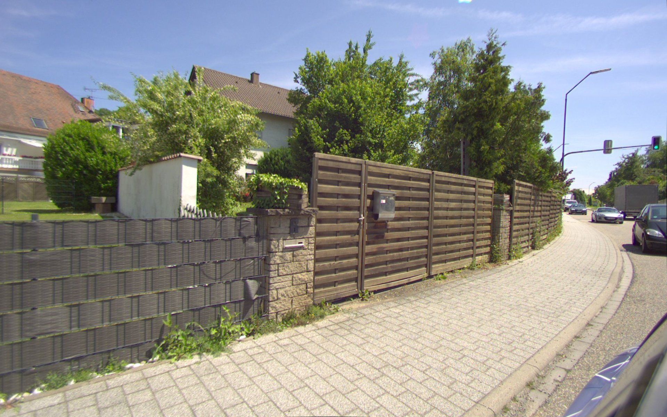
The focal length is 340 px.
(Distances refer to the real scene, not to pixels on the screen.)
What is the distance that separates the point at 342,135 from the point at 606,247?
992 cm

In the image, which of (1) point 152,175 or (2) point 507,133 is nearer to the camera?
(1) point 152,175

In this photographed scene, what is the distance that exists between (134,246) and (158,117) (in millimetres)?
6534

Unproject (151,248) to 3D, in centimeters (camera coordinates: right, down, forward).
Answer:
(-149, 36, 290)

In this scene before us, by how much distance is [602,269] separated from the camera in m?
7.47

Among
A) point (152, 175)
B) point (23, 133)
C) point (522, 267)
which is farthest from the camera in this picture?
point (23, 133)

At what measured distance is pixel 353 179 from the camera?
4.60m

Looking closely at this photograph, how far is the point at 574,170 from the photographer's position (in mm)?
21418

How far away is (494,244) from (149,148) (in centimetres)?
826

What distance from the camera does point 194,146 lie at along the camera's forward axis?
732 centimetres

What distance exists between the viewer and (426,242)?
19.5 feet

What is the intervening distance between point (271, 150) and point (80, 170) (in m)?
11.0

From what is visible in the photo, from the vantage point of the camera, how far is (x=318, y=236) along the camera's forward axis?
428 cm

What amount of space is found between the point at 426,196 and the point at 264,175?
10.6 feet

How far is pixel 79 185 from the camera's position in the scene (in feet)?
44.6

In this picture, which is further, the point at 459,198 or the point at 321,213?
the point at 459,198

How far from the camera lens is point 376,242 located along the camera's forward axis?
198 inches

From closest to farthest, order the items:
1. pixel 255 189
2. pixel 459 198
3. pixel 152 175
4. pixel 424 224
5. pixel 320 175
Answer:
pixel 255 189
pixel 320 175
pixel 424 224
pixel 459 198
pixel 152 175

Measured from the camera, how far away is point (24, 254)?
7.89 ft

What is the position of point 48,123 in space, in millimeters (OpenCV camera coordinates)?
(-29495, -8147, 36266)

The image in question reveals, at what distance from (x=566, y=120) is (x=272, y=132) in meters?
19.6

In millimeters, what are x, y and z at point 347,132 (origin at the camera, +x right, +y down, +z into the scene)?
(719, -2748, 13613)

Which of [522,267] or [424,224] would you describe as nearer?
[424,224]
